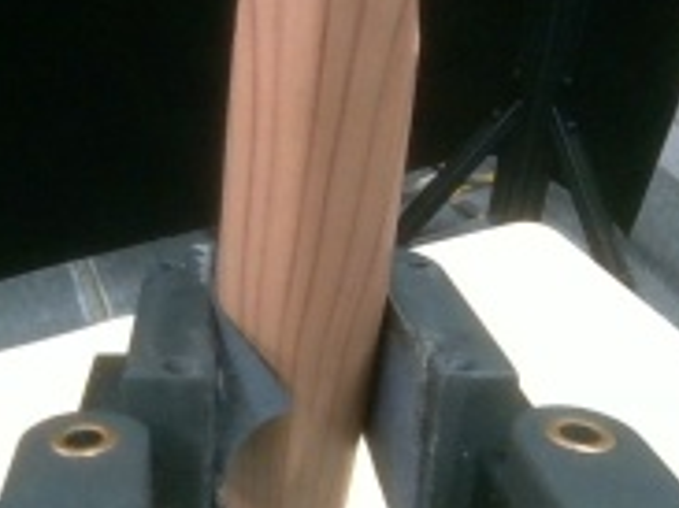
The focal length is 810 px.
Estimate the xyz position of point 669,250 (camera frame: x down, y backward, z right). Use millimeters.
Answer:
(-7, -1732, 648)

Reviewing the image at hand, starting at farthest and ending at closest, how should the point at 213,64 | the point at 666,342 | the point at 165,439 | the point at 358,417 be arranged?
the point at 213,64, the point at 666,342, the point at 358,417, the point at 165,439

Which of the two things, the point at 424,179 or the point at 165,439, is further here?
the point at 424,179

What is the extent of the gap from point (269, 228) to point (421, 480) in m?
0.03

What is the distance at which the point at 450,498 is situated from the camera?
8.3cm

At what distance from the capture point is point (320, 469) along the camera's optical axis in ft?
0.31

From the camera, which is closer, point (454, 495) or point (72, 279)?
point (454, 495)

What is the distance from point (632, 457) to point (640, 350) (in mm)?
515

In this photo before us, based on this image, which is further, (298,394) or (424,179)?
(424,179)

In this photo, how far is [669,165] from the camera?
6.573 feet

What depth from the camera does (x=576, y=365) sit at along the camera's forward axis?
0.54 meters

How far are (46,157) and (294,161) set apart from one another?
1172 mm

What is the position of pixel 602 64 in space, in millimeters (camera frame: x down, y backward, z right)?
(-332, -1498, 452)

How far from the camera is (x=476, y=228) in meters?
1.73

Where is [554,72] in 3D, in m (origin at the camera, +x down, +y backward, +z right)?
(-0.313, -1.458, 0.361)

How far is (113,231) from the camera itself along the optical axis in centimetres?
129.5

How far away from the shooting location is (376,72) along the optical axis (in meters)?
0.08

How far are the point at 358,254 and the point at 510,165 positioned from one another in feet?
5.11

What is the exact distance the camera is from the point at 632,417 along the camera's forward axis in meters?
0.51

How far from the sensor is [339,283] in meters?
0.09

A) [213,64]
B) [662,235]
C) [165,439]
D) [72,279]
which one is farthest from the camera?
[662,235]

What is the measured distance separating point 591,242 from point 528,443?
1.51 metres

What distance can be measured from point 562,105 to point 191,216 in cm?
68.8
